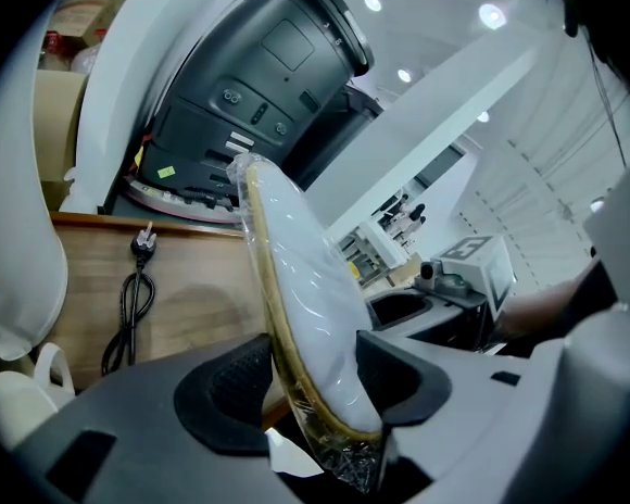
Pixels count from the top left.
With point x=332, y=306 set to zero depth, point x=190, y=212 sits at 0.48 meters.
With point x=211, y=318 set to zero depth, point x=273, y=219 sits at -0.07 meters.
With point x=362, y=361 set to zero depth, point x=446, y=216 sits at 4.09 meters.
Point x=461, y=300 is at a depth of 0.12 meters.
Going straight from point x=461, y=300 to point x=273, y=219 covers 0.18 meters.
